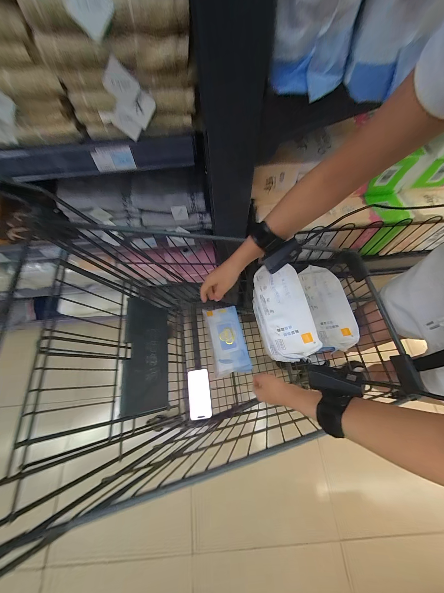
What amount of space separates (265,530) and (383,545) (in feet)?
1.497

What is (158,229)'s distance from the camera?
0.578m

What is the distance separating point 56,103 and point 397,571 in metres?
1.661

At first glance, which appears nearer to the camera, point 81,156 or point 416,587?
point 81,156

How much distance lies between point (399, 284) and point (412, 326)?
96 mm

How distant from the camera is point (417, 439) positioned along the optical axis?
0.697 feet

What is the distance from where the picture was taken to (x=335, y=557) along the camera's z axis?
0.772m

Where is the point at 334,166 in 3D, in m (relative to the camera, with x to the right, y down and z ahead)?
(0.156, -0.179, 0.277)

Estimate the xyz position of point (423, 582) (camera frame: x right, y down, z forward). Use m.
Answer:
(0.745, 1.054, 0.739)

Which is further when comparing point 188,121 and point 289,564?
point 289,564

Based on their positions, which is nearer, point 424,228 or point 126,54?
point 126,54

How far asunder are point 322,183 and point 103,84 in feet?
1.102

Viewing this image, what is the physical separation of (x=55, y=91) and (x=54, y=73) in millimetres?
24

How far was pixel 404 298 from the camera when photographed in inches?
17.47

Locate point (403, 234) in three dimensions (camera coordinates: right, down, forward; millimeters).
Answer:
(478, -163, 528)

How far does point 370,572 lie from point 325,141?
1.444 metres

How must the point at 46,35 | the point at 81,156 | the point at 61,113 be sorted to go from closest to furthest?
the point at 46,35, the point at 61,113, the point at 81,156

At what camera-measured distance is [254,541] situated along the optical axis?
81.5 centimetres

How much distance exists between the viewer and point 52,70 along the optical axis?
0.270m

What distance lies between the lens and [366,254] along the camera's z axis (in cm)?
60.1

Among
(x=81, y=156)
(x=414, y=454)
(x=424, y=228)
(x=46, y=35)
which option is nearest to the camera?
(x=414, y=454)

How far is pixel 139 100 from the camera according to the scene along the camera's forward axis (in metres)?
0.293

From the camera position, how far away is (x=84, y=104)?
30.2 centimetres
